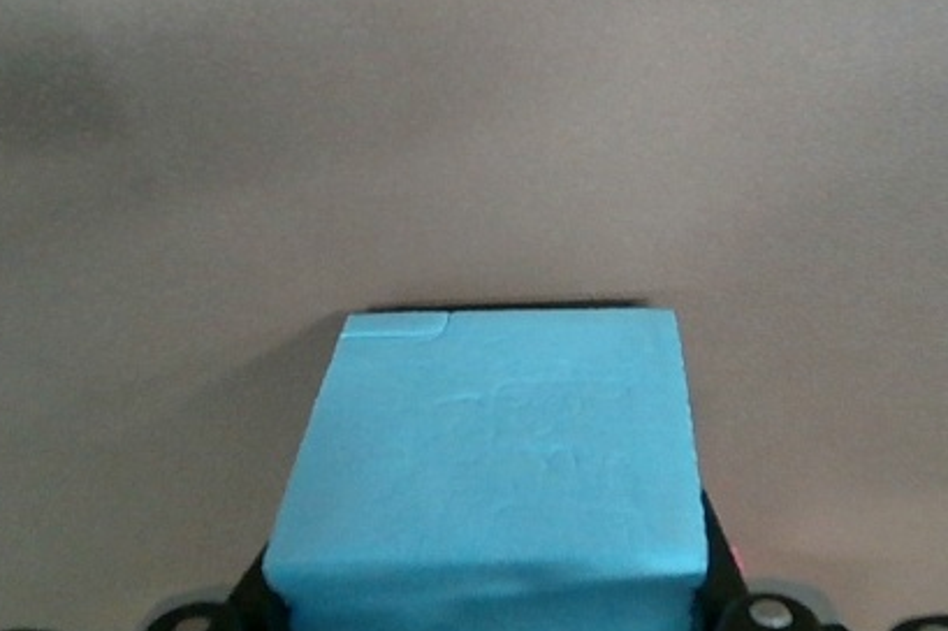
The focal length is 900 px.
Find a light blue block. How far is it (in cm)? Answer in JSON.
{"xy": [490, 553], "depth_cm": 12.3}
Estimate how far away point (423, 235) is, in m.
0.17
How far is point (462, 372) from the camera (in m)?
0.16
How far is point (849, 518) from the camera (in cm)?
20.1
